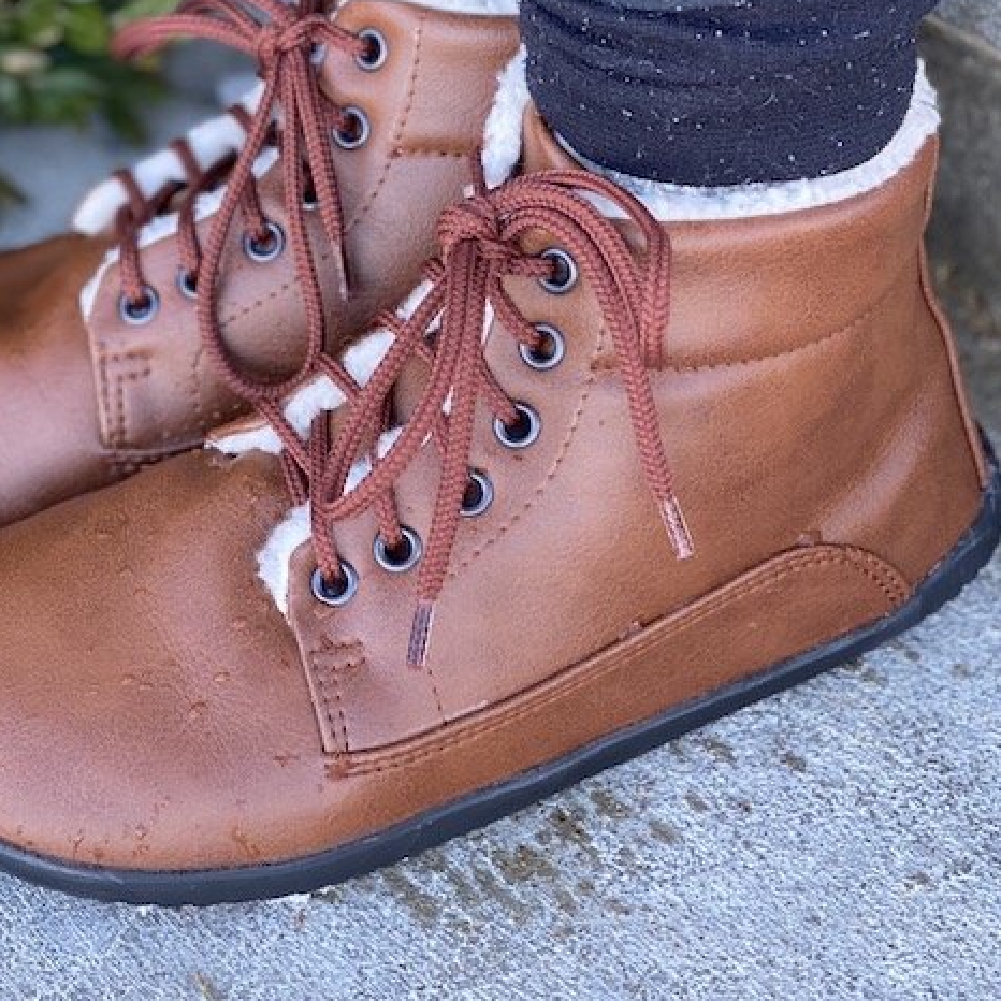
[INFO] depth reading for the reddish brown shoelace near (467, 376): 0.544 m
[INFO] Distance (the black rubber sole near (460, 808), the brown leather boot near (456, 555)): 0.056 m
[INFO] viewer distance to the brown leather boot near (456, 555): 0.556 m
